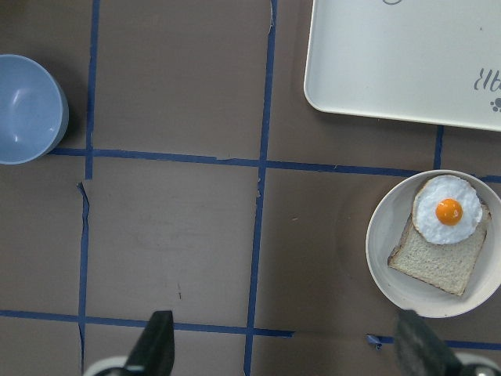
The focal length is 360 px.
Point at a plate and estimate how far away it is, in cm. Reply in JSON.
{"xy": [409, 293], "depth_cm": 50.1}
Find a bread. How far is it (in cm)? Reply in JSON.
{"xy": [444, 266], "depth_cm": 48.9}
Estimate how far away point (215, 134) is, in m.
0.502
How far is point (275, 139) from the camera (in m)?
0.501
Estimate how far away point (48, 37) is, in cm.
49.6
